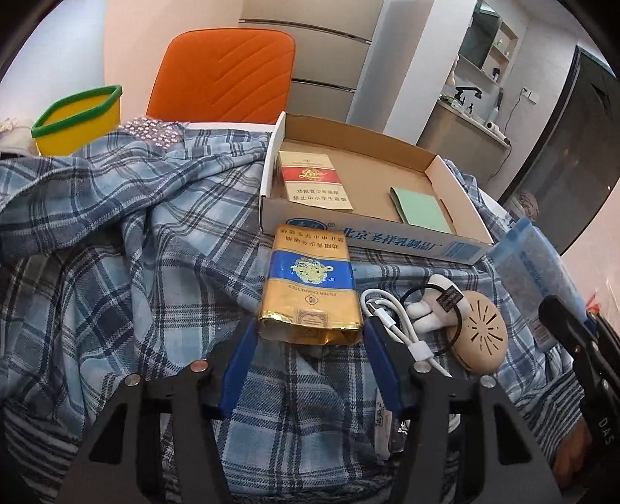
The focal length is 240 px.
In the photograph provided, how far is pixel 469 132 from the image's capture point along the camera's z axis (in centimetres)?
102.9

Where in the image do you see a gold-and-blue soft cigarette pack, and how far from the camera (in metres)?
[310,283], 0.134 metres

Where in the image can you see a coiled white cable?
[388, 310]

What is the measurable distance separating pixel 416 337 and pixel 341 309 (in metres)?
0.066

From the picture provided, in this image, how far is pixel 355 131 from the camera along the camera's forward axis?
0.930 ft

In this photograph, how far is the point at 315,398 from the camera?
0.109 m

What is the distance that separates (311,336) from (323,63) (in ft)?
3.232

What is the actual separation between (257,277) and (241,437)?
0.105 meters

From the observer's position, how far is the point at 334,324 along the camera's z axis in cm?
11.4

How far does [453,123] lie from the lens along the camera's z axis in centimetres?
98.9

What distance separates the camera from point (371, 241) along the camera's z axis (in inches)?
7.62

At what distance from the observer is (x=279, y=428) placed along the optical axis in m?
0.106

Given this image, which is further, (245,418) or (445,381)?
(245,418)

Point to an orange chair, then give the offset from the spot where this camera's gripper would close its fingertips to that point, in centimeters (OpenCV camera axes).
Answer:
[225, 74], offset (-18.9, -45.3, 26.5)

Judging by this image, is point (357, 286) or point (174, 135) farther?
point (174, 135)

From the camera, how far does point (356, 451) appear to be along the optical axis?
0.100 meters

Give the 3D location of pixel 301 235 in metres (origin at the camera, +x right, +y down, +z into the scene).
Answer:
(-0.005, -0.016, 0.166)

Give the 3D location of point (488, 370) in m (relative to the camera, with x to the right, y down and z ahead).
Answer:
(0.147, 0.091, 0.137)

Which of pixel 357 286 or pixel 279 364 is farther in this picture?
pixel 357 286

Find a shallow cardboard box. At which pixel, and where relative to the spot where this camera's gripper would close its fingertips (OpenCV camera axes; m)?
(372, 240), offset (0.053, -0.050, 0.063)

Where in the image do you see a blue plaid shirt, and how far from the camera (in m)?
[136, 252], 0.125 m

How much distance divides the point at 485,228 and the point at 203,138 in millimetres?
358

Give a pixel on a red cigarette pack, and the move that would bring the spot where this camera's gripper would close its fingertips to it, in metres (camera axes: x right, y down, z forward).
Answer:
(314, 180), offset (0.005, -0.105, 0.076)
